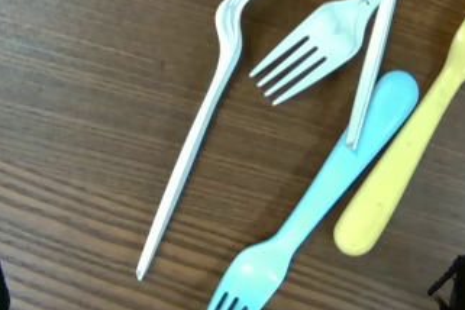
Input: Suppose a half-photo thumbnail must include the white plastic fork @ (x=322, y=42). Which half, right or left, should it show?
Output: right
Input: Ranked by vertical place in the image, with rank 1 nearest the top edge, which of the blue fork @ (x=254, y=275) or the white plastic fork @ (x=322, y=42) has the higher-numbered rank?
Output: the blue fork
